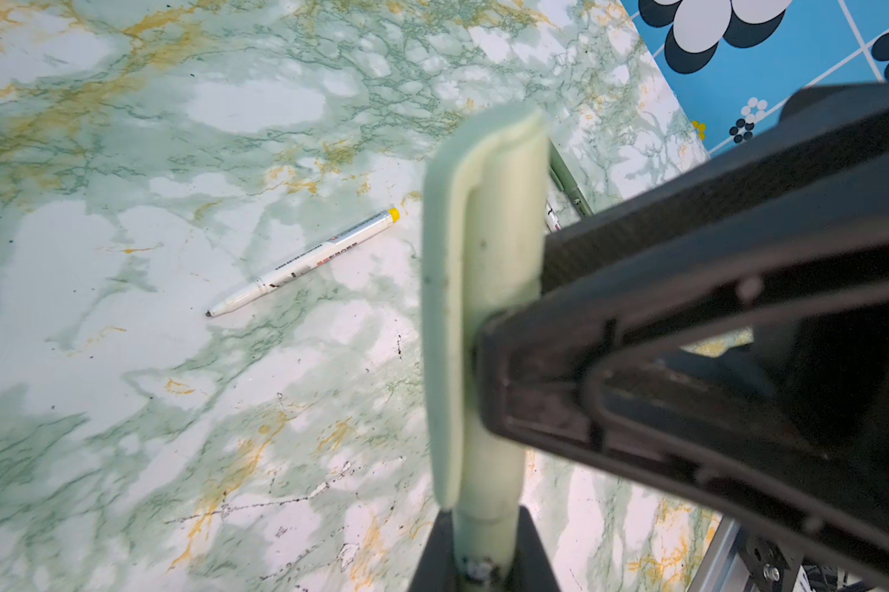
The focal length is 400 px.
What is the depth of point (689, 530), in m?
0.341
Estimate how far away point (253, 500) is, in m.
0.201
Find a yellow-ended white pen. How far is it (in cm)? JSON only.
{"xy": [378, 223], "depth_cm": 27.3}
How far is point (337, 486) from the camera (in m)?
0.222
